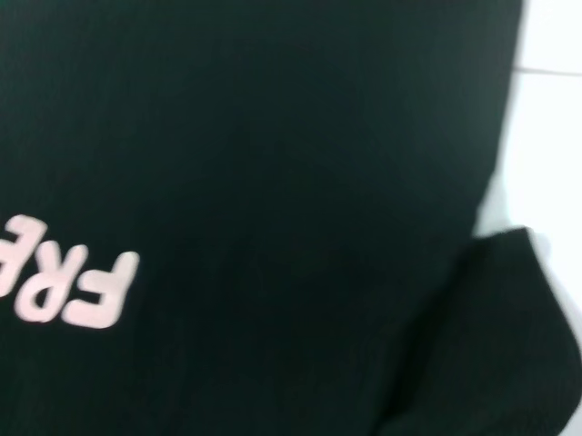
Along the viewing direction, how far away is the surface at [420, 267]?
10.7 inches.
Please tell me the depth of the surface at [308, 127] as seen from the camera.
13.1 inches.
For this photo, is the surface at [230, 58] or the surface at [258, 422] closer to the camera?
The surface at [258, 422].
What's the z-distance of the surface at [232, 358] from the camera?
10.9 inches.
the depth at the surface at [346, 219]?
11.7 inches.
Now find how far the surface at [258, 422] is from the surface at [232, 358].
1.4 inches.
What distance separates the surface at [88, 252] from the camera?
13.1 inches.
